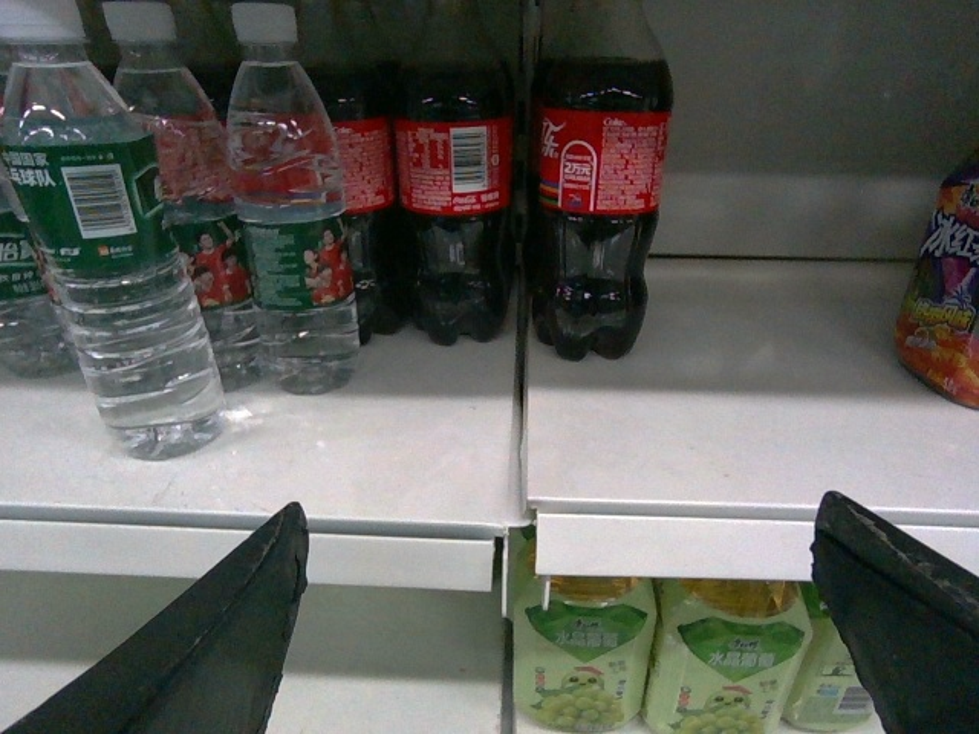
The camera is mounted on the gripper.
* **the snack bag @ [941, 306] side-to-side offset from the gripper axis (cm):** right by 26
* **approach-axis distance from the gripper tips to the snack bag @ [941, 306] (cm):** 28
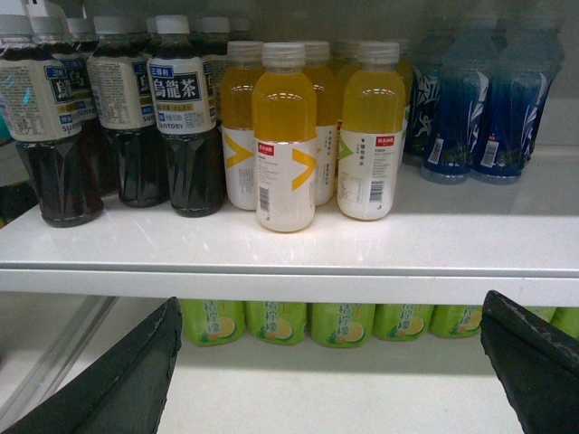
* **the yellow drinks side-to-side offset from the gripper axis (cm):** left by 2
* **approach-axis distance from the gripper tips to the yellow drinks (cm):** 26
